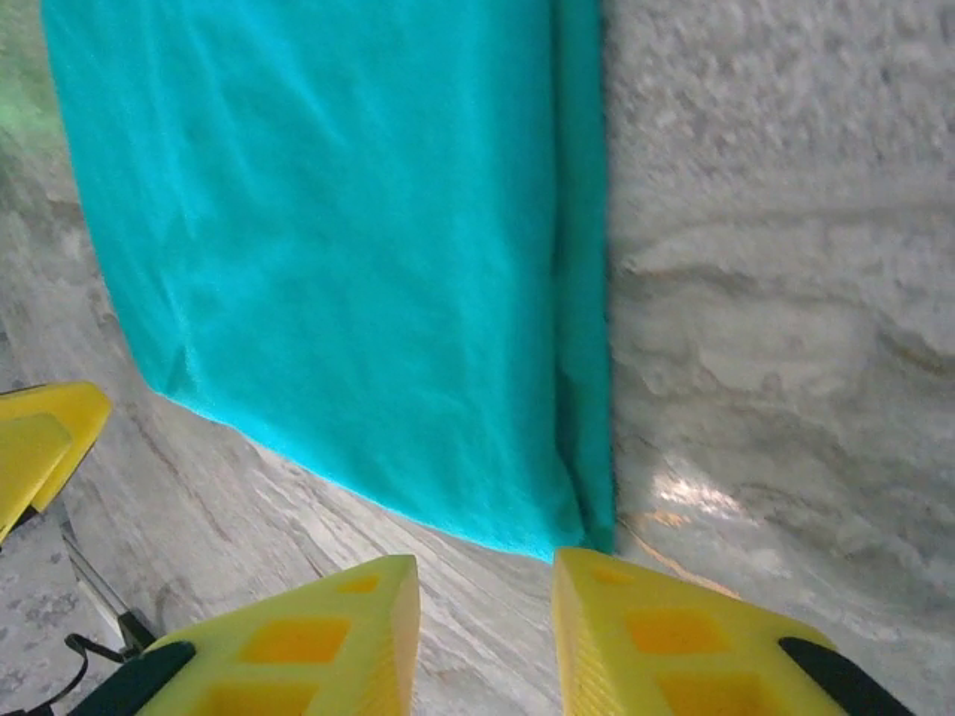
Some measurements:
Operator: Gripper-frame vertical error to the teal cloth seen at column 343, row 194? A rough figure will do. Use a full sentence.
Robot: The up/down offset of the teal cloth seen at column 343, row 194 from the tool axis, in the gripper's own frame, is 5 cm up.
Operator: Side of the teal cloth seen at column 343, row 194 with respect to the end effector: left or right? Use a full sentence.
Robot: The side of the gripper that the teal cloth seen at column 343, row 194 is on is the left.
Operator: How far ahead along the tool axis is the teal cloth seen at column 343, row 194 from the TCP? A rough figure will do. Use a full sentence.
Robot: Measured along the approach axis, the fingertips are short of the teal cloth seen at column 343, row 194 by 7 cm.
